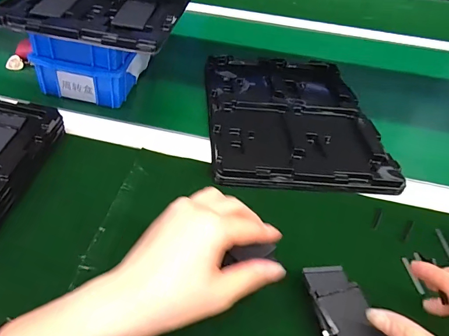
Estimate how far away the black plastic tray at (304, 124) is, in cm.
50.3
